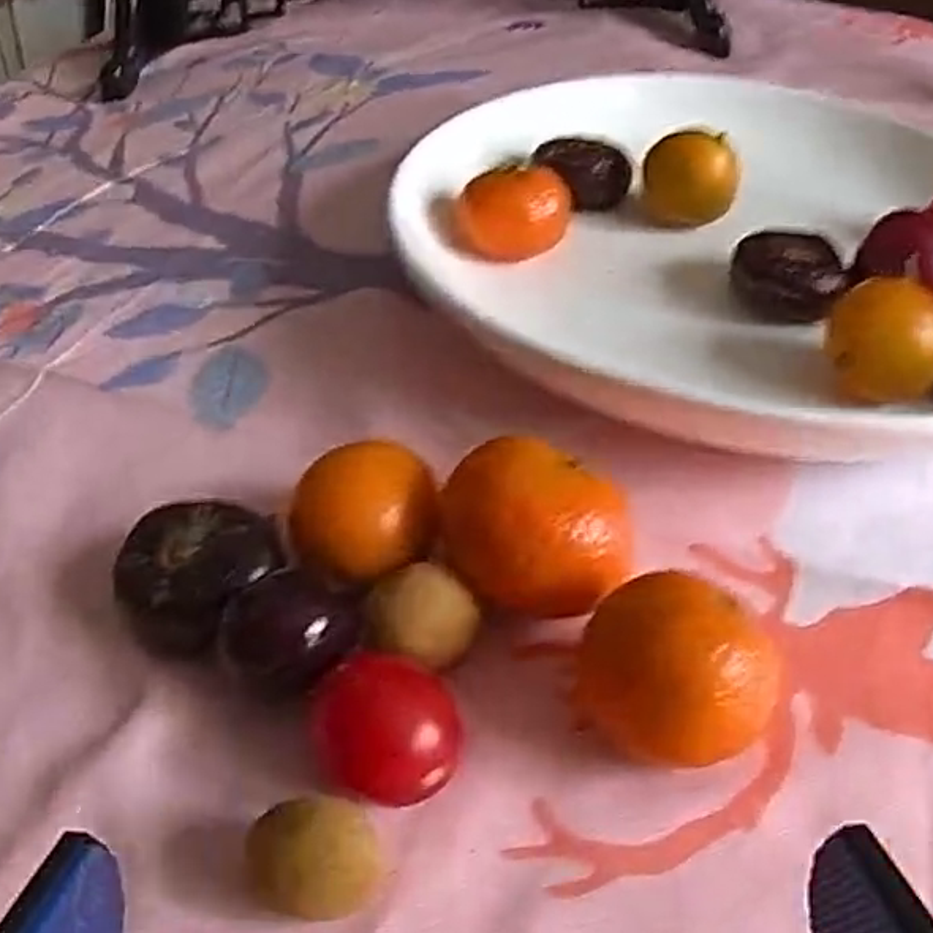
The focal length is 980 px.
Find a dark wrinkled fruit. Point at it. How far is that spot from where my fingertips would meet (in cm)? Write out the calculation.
Where the fingertips would meet: pixel (481, 848), depth ≈ 12.9 cm
Dark wrinkled fruit: pixel (182, 565), depth ≈ 21.7 cm
Forward = object depth − fingertip depth = 21.7 − 12.9 = 8.8 cm
Right of the fingertips ≈ -6.8 cm
Down from the fingertips ≈ -4.0 cm
Distance = √(forward² + right² + down²) = √(8.8² + (-6.8)² + (-4.0)²) = 11.8 cm
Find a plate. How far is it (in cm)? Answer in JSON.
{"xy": [630, 321], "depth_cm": 30.1}
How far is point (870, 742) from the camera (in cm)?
19.9
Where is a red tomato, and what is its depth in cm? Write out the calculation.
Location: (385, 721)
Edges: (310, 729), (462, 729)
Span in the image = 462 − 310 = 152 px
Physical span ≈ 3.0 cm
Distance from the camera = focal length × physical span ÷ span in the image = 980 × 3.0 ÷ 152 = 19.3 cm
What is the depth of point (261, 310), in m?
0.325
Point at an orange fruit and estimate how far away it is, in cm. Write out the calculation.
Location: (533, 528)
Edges: (488, 605), (577, 462)
Span in the image = √((577 − 488)² + (605 − 462)²) = 168 px
Physical span ≈ 3.7 cm
Distance from the camera = focal length × physical span ÷ span in the image = 980 × 3.7 ÷ 168 = 21.6 cm
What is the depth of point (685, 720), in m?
0.179
